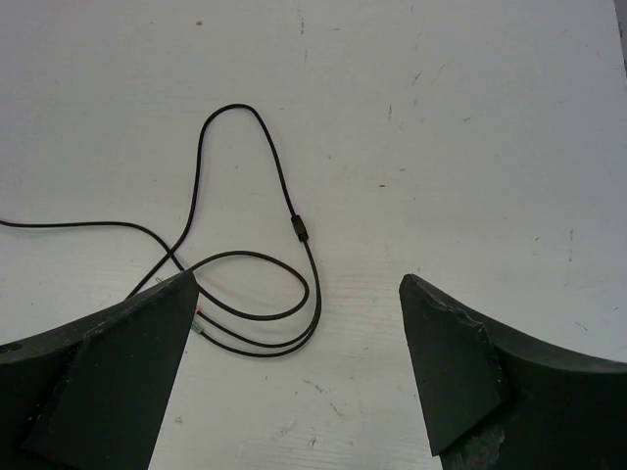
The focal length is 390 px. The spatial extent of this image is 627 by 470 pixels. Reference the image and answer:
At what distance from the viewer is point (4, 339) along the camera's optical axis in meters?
0.321

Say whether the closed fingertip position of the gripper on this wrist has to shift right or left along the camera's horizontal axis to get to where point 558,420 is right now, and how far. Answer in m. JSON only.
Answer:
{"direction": "right", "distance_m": 0.045}

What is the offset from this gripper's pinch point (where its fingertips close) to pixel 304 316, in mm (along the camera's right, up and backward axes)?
(-1, -41, -139)

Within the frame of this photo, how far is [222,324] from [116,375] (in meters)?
0.211

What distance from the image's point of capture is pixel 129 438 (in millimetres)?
97

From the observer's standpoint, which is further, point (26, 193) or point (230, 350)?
point (26, 193)

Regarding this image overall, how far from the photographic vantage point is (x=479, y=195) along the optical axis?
297 mm

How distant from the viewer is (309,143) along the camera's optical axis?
334mm

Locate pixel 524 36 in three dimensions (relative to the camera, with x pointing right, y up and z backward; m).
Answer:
(0.186, 0.180, -0.334)

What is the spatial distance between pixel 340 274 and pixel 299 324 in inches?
1.92

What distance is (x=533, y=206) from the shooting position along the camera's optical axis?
28.8cm

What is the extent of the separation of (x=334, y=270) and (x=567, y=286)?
0.543 feet

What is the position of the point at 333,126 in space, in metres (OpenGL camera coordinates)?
(0.017, 0.100, -0.335)

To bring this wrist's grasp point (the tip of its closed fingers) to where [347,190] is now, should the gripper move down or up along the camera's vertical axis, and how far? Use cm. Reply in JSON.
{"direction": "up", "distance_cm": 5.8}

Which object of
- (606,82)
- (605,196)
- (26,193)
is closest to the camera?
(605,196)

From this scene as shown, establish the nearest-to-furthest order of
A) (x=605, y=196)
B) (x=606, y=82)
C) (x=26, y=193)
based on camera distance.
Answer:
(x=605, y=196)
(x=606, y=82)
(x=26, y=193)

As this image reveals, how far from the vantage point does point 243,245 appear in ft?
1.031

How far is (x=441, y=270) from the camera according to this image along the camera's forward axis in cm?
28.4

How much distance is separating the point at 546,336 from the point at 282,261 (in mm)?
195

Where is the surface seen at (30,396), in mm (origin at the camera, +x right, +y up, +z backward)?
(-46, -25, -61)

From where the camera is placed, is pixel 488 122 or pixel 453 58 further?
pixel 453 58

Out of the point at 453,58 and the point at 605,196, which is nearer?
the point at 605,196

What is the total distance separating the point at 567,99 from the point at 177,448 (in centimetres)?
40.7

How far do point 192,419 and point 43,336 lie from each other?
0.735 feet

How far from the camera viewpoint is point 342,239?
303mm

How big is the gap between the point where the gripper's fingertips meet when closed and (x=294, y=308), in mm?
144

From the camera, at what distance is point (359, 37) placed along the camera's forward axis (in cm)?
36.1
